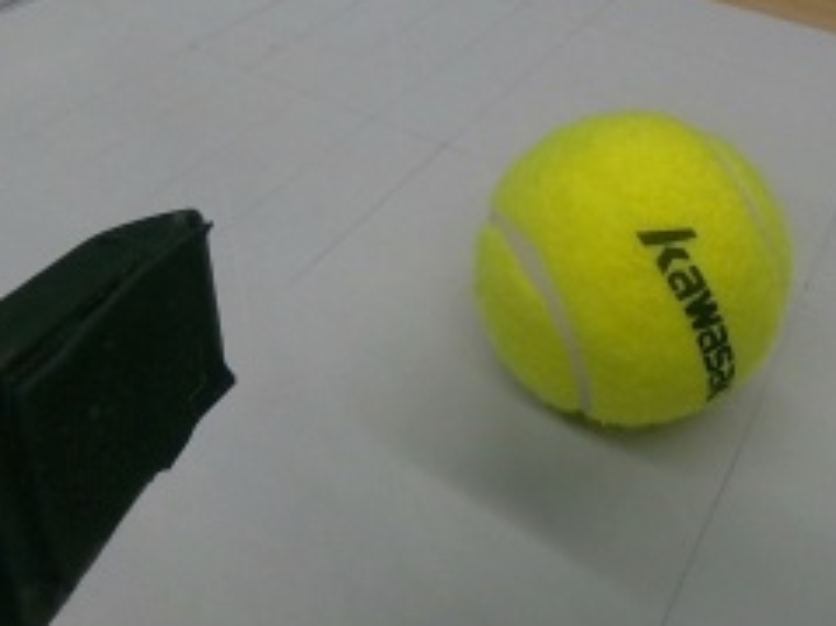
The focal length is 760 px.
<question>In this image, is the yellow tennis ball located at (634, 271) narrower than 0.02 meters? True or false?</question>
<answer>False.</answer>
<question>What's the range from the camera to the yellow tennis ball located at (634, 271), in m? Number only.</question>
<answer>0.136</answer>
